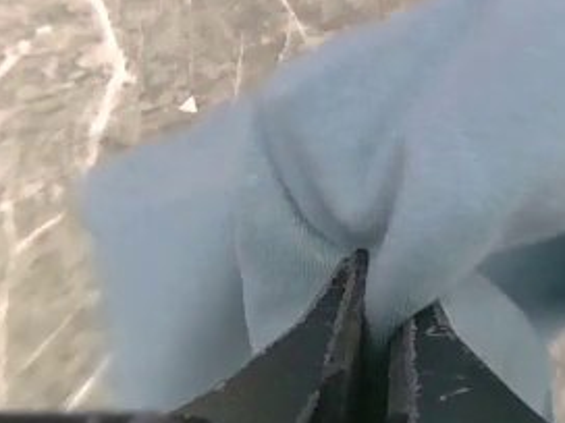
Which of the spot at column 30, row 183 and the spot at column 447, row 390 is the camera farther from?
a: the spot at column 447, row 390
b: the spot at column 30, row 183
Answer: b
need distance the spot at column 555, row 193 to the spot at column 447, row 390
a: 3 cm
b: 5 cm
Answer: b
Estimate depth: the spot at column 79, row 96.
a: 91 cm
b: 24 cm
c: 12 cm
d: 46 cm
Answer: d
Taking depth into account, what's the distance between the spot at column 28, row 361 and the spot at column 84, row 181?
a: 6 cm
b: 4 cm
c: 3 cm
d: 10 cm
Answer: d
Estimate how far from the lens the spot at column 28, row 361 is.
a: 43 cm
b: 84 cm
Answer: a
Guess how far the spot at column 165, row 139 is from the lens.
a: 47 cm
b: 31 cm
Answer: a
